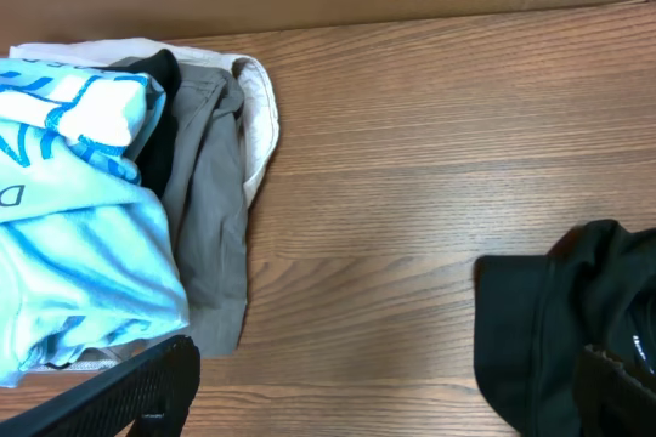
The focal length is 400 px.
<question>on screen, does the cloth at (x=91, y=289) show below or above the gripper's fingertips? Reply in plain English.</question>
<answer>The cloth at (x=91, y=289) appears above the gripper's fingertips in the shot.</answer>
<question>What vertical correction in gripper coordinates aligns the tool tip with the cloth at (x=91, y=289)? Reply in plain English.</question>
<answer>For the arm to point straight at the cloth at (x=91, y=289), its up/down shift in the gripper frame is 2.7 in down.</answer>
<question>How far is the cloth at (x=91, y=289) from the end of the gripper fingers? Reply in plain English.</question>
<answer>The cloth at (x=91, y=289) is located 8.9 in from the end effector's fingertips.</answer>
